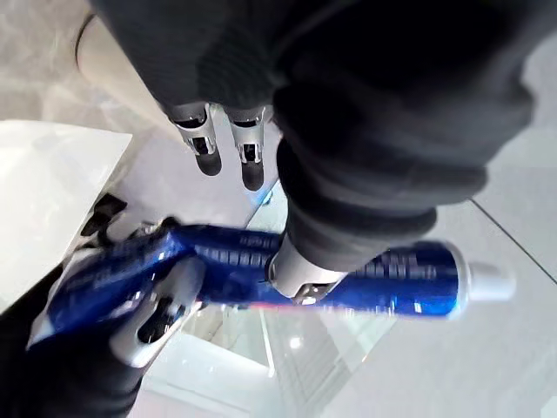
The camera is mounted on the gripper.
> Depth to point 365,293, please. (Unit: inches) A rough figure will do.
About 5 in.
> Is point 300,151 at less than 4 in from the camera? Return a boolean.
True
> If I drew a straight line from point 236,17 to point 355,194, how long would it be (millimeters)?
About 50 mm.
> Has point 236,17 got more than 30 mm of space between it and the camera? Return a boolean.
True
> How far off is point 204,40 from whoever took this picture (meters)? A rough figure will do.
About 0.07 m.
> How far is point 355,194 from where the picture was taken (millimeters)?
About 64 mm.
